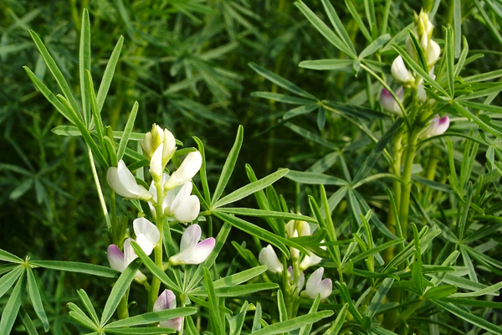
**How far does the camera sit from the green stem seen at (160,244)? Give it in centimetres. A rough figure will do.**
approximately 33 cm

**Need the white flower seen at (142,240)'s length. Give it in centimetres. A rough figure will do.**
approximately 2 cm

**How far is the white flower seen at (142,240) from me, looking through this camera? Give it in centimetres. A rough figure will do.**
approximately 33 cm

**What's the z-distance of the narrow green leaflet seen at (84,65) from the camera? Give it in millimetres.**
approximately 360 mm

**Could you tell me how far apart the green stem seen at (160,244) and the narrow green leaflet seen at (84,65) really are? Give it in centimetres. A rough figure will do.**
approximately 8 cm

